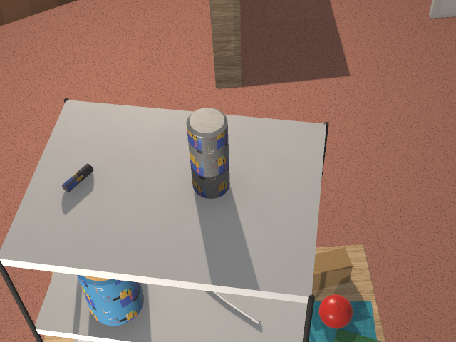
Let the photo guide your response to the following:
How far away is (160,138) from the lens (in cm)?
103.0

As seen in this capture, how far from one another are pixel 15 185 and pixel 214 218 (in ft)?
6.802

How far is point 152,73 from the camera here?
3244 millimetres

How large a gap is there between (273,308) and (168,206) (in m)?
0.255

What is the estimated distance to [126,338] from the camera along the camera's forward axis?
1.035 metres

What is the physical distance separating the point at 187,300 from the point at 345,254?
561 millimetres

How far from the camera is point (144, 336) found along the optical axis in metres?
1.036

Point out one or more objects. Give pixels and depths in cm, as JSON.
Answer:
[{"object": "can", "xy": [209, 152], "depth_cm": 87.3}]

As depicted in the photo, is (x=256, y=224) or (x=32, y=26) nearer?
(x=256, y=224)

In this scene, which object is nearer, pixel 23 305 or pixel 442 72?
pixel 23 305

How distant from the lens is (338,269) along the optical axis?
1.506 metres

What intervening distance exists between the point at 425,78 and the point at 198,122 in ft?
8.302

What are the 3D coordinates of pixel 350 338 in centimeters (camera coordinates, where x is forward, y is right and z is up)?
(144.5, 26.1, -35.7)

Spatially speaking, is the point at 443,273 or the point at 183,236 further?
the point at 443,273

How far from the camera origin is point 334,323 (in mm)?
1449

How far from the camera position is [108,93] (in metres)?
3.158

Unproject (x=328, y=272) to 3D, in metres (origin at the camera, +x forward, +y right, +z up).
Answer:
(1.506, 0.224, -0.226)

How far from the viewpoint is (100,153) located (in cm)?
101.3
